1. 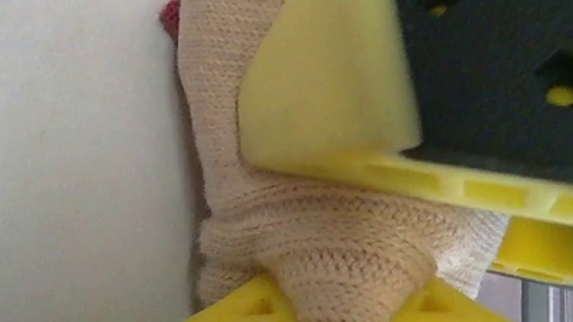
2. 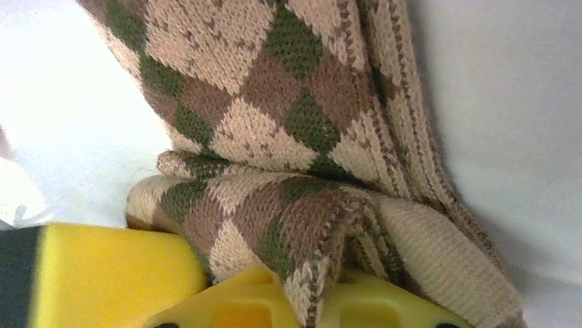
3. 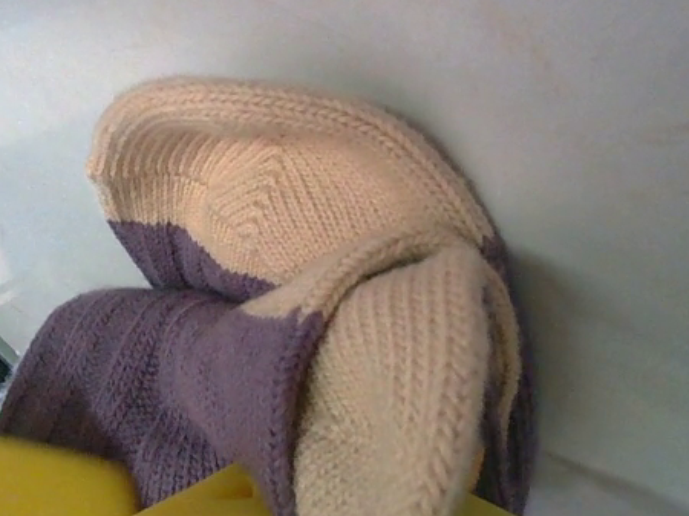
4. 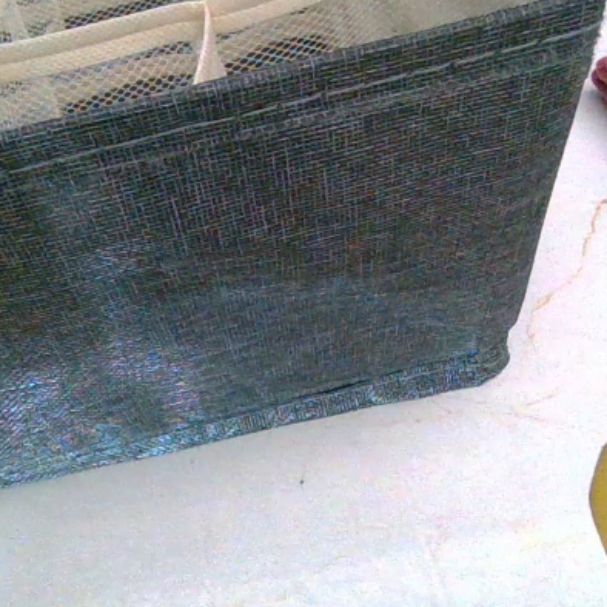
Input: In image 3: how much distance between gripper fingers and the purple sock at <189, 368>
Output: 0.029 m.
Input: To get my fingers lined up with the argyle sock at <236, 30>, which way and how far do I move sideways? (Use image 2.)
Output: 0.014 m left.
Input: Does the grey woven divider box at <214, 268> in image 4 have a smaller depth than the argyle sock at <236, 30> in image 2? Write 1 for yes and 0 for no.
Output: 0
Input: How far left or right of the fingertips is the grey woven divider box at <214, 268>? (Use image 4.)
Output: 0.013 m left.
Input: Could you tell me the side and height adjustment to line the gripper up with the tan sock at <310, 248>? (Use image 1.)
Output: 0.006 m left / 0.020 m up.
